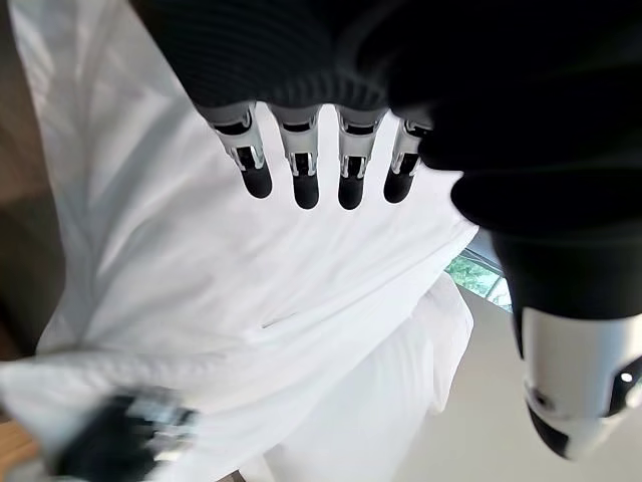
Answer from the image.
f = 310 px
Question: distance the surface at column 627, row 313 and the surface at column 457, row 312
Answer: 111.8cm.

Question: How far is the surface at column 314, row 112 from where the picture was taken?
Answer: 11.6cm.

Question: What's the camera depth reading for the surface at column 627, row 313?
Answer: 6.8cm.

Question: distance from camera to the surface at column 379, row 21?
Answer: 6.2cm.

